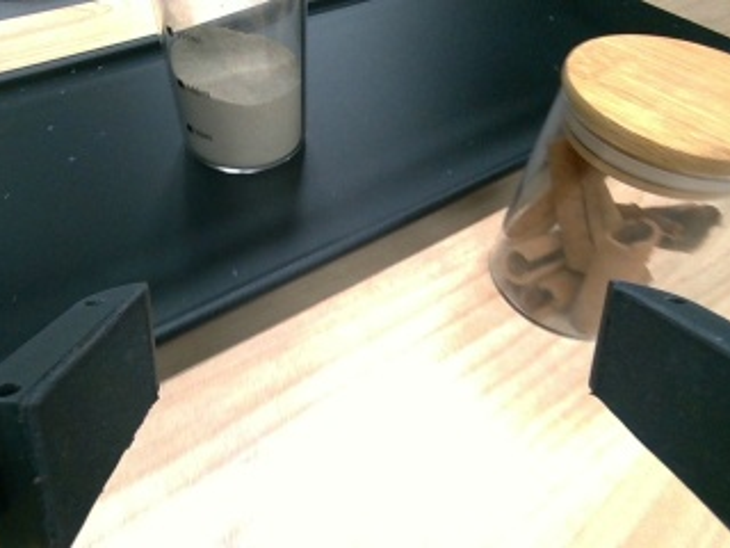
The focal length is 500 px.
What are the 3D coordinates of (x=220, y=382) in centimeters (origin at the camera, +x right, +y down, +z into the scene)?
(-5.1, 3.8, 16.8)

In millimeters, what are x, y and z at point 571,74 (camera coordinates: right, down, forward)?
(60, -58, 149)

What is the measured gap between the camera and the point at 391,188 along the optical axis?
22.4cm

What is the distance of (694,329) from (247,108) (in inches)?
6.62

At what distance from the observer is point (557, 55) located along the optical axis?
1.050ft

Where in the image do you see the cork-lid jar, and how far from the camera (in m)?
[623,206], 0.150 m

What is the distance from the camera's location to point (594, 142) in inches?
5.66

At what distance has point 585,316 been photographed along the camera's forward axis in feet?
0.62

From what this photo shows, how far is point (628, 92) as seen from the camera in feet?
0.48

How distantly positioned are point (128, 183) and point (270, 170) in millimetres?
63

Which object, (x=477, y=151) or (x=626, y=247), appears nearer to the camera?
(x=626, y=247)

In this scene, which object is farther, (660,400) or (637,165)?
(637,165)

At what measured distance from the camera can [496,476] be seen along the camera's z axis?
0.528 feet

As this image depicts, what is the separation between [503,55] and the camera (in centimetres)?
31.4

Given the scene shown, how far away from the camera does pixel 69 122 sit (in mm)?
229

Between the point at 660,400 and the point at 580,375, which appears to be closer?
the point at 660,400

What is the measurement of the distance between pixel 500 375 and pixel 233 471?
0.324 ft

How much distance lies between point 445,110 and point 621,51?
0.12m
